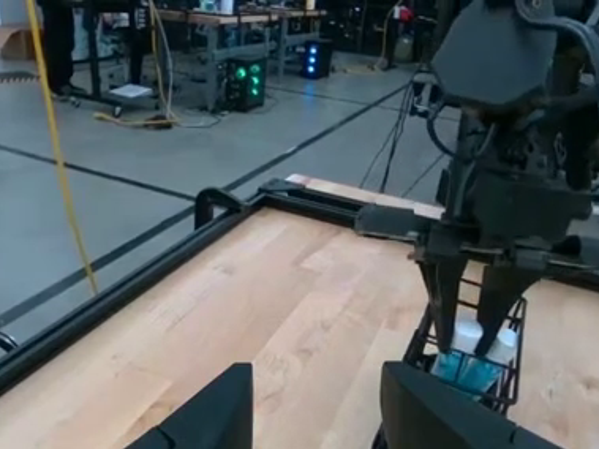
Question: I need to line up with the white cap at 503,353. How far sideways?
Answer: My estimate is 6.5 inches right.

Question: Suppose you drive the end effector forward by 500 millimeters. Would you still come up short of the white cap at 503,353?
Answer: No.

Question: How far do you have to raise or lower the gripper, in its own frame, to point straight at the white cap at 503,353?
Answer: Go 4.6 inches down.

